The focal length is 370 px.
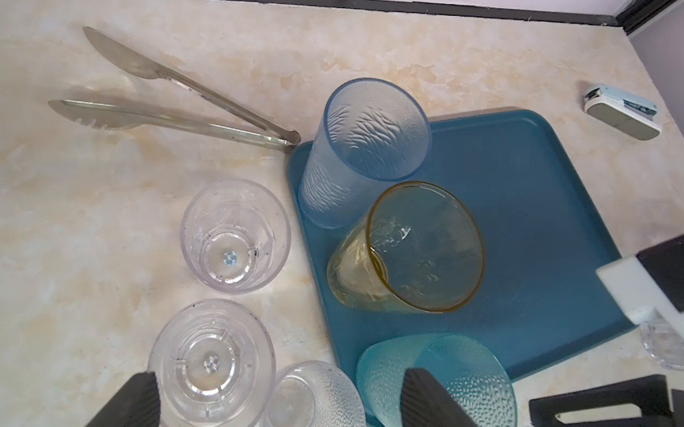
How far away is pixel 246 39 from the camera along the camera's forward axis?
0.424 meters

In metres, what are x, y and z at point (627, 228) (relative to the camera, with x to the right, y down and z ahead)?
(0.356, 0.015, 0.551)

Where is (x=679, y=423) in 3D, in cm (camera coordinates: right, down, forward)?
(15.6, 9.2, 21.5)

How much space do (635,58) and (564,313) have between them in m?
0.481

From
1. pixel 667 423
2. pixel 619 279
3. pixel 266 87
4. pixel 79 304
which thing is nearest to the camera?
pixel 667 423

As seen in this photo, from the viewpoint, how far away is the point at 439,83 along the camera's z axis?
515mm

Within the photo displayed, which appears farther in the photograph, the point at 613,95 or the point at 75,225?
the point at 613,95

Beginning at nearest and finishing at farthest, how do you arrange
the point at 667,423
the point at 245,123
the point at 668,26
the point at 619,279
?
1. the point at 667,423
2. the point at 619,279
3. the point at 245,123
4. the point at 668,26

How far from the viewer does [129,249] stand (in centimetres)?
30.8

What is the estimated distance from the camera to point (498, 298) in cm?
43.8

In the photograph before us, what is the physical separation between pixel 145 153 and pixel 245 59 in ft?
0.533

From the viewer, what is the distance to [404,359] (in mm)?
268

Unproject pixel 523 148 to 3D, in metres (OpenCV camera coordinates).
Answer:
(0.228, -0.082, 0.527)

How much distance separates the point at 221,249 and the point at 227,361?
93 millimetres

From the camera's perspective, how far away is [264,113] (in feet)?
1.319

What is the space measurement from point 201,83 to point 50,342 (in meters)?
0.276

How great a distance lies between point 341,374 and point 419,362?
5.5 centimetres

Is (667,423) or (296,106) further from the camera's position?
(296,106)

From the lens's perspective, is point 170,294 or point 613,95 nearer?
point 170,294

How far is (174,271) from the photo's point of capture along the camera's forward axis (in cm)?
31.8

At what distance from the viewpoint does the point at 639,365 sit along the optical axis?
485 millimetres

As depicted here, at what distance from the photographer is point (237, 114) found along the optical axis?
384 mm

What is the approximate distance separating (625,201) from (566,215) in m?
0.113
